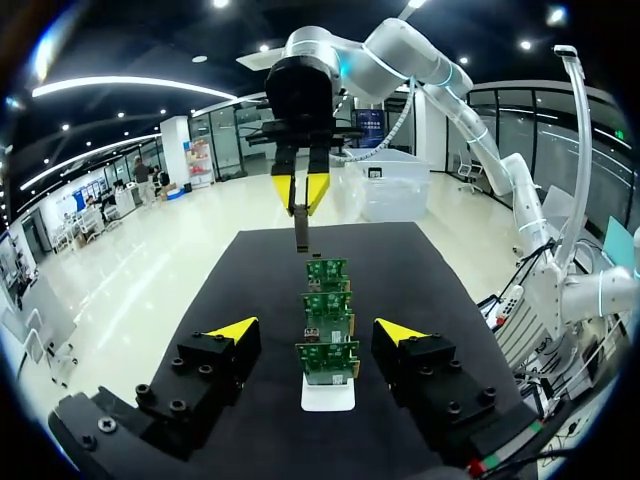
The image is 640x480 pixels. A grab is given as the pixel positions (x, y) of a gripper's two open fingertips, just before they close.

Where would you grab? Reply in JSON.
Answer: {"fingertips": [[292, 352], [364, 354]]}

